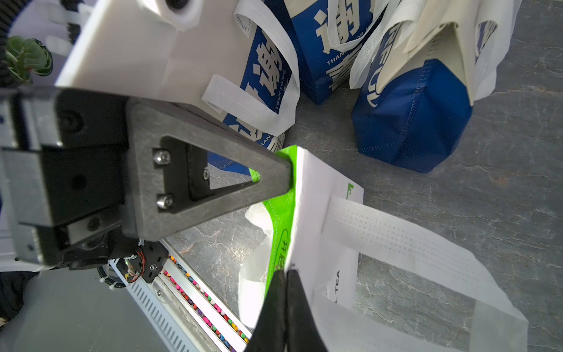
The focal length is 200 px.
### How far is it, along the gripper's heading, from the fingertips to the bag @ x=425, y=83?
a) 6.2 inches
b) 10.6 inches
a

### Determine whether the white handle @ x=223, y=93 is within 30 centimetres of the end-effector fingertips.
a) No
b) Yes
b

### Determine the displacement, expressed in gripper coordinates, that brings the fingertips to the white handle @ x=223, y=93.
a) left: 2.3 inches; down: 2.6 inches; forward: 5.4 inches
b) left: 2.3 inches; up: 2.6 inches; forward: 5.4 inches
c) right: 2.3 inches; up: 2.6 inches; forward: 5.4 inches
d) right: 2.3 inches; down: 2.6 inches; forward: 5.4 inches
b

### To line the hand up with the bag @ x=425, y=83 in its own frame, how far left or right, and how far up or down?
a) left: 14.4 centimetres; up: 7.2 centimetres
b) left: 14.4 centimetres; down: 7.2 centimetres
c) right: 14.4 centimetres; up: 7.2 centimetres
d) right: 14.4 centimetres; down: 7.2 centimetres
c

